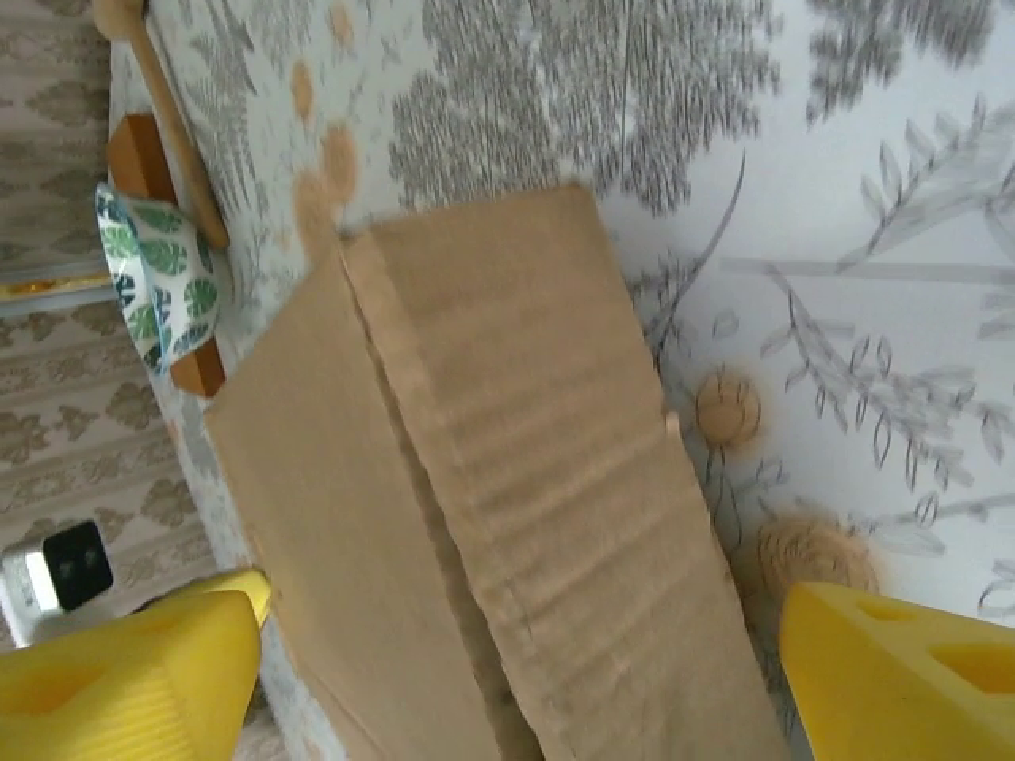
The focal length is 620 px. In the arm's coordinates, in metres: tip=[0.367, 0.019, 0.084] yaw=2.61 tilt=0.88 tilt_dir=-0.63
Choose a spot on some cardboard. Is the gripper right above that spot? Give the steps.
Cardboard: pixel (446, 447)
Where the gripper would land: (565, 588)
Gap right in the image ~ -0.014 m
Gap up in the image ~ 0.024 m
Image right, in the arm's axes = (cos(yaw), sin(yaw)) = (cos(2.61), sin(2.61)) = (-0.862, 0.507)
Image up, in the arm's axes = (-sin(yaw), cos(yaw)) = (-0.507, -0.862)
Move = gap right * image right + gap up * image up = -0.014 * (-0.862, 0.507) + 0.024 * (-0.507, -0.862) = (0.000, -0.028) m
Target = tip + move = (0.367, 0.019) + (0.000, -0.028) = (0.367, -0.009) m
Length of the move = sqrt(0.000**2 + (-0.028)**2) = 0.028 m
Lined up (within 0.02 m)? 0.028 >= 0.02, so no
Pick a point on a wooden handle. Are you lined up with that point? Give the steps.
Wooden handle: pixel (210, 222)
Where the gripper would land: (565, 588)
Gap right in the image ~ -0.360 m
Gap up in the image ~ 0.026 m
Image right, in the arm's axes = (cos(yaw), sin(yaw)) = (cos(2.61), sin(2.61)) = (-0.862, 0.507)
Image up, in the arm's axes = (-sin(yaw), cos(yaw)) = (-0.507, -0.862)
Move = gap right * image right + gap up * image up = -0.360 * (-0.862, 0.507) + 0.026 * (-0.507, -0.862) = (0.297, -0.205) m
Target = tip + move = (0.367, 0.019) + (0.297, -0.205) = (0.664, -0.186) m
Length of the move = sqrt(0.297**2 + (-0.205)**2) = 0.361 m
Lined up (within 0.02 m)? 0.361 >= 0.02, so no
